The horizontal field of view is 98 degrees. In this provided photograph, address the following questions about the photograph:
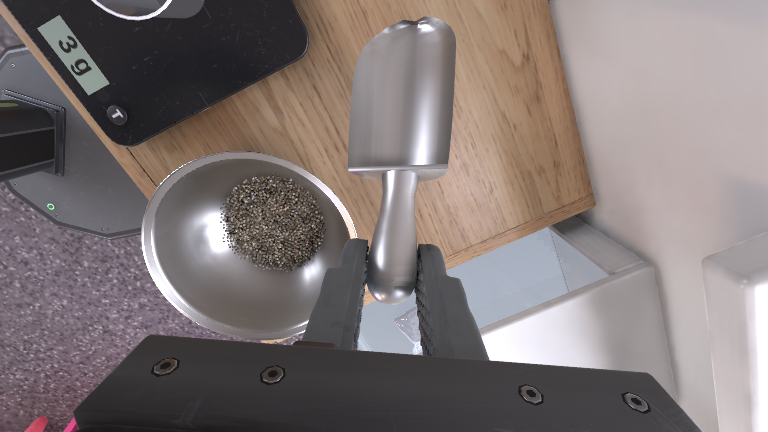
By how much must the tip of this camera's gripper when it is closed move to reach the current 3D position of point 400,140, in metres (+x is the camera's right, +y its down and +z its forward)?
(0.005, -0.060, 0.013)

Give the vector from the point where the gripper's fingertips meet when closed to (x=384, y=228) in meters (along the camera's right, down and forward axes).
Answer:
(-0.003, -0.016, -0.015)

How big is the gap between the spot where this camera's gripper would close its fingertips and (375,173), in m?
0.042

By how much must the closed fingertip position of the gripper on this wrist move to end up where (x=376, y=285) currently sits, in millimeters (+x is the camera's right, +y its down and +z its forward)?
(-7, 8, -22)

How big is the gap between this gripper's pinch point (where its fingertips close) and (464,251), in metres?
0.274

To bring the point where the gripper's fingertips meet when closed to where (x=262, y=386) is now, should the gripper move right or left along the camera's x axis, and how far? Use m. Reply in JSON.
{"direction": "left", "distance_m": 0.026}

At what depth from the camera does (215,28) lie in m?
0.299

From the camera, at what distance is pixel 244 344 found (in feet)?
0.238

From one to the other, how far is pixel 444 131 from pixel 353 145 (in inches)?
1.74

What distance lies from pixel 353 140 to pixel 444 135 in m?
0.044

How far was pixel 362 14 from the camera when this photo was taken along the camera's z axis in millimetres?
318

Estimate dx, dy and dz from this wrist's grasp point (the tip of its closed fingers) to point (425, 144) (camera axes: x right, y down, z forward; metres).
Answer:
(0.017, -0.057, 0.006)

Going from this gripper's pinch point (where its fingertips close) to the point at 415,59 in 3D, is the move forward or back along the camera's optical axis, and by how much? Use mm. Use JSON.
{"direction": "forward", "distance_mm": 20}

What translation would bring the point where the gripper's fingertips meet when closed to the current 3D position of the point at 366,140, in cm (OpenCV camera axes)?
(-1.3, -5.9, 0.9)

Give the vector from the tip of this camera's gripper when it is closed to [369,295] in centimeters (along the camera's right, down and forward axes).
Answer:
(-2.2, 8.1, 27.1)

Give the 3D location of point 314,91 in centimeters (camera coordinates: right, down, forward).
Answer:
(-7.0, -12.5, 34.0)

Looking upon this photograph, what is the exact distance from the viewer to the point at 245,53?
0.308 metres

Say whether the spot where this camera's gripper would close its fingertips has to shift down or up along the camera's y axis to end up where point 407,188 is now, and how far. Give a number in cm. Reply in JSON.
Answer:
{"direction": "up", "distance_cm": 3.3}

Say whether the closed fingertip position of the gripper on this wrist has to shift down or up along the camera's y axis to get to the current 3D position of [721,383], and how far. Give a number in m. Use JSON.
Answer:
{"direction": "down", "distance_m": 0.092}

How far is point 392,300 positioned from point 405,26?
14.7 cm
